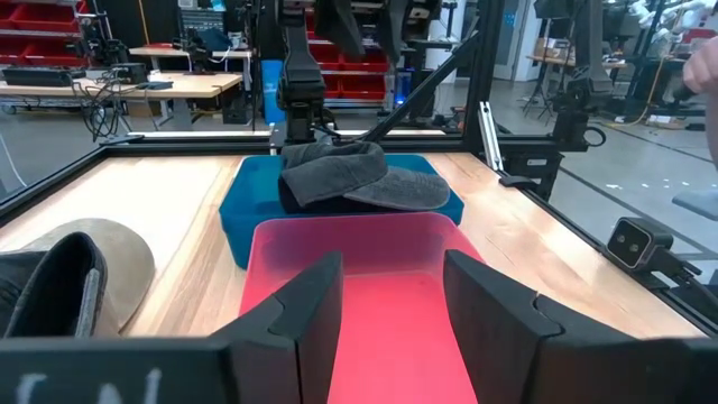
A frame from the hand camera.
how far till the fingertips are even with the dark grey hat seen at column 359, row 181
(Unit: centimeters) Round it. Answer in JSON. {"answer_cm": 28}
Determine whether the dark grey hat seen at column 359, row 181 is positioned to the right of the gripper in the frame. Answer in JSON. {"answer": false}
